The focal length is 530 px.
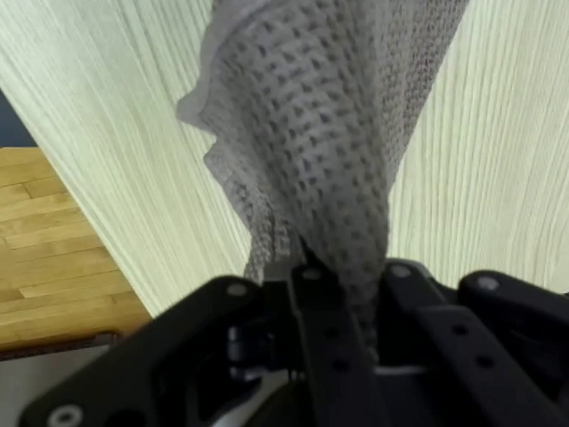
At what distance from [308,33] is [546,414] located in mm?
91

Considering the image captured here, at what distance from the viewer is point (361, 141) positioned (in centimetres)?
13.1

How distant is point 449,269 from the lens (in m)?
0.549

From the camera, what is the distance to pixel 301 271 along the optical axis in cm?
12.9

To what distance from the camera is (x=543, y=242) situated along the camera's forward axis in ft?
1.757

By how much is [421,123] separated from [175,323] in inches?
13.11

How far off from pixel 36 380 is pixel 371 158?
1856mm

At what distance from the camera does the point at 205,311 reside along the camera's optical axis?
113 millimetres

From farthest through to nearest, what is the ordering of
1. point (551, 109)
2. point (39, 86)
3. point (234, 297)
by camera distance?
point (551, 109) → point (39, 86) → point (234, 297)

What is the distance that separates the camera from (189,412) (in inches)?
4.15

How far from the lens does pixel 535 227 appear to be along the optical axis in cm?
51.8

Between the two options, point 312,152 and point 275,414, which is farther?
point 312,152

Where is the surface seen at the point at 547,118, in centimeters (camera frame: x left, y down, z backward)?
(-19.6, -7.2, -42.0)

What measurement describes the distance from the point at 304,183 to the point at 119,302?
1.690 metres

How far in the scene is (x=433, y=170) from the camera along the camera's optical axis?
44.2 cm

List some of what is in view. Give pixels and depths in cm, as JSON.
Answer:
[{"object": "grey-brown woven cloth", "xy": [320, 83], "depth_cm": 12.8}]

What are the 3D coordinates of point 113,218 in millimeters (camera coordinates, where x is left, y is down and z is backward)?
(141, 5, -426)

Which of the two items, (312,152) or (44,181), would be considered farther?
(44,181)
